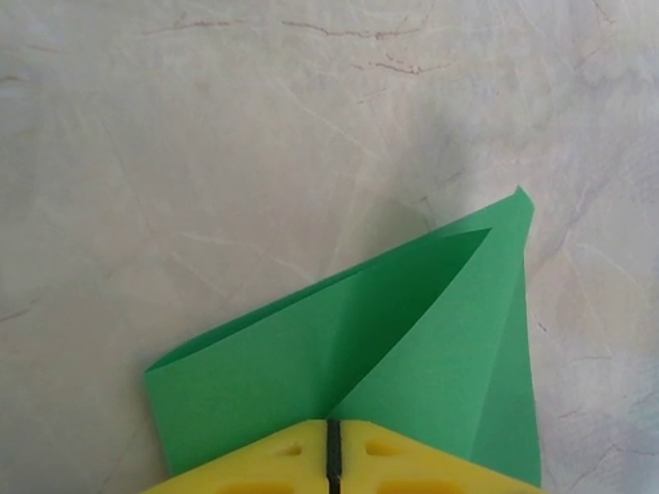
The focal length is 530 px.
the spot at 584,357 camera range: 6 inches
the spot at 56,187 or the spot at 431,58 nearer camera: the spot at 56,187
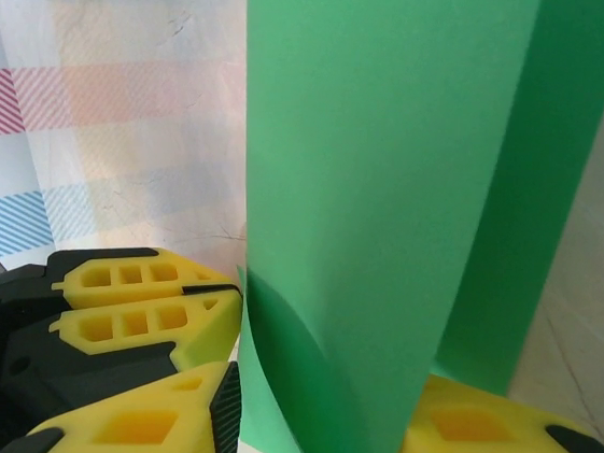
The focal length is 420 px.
the spot at 359,364 camera range: 4 inches
the spot at 170,194 or the spot at 313,132 nearer camera: the spot at 313,132
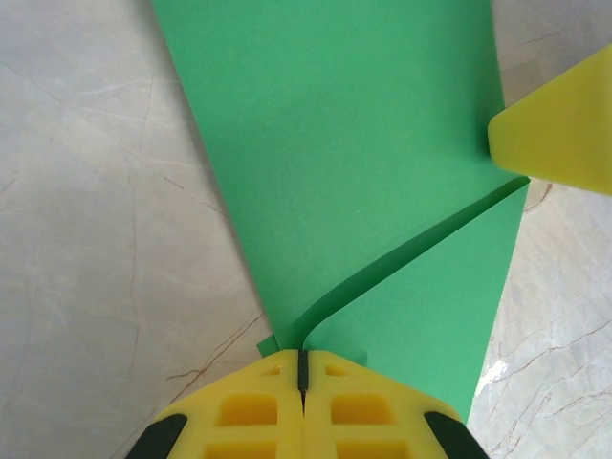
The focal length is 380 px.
the spot at 502,17 camera range: 5 inches
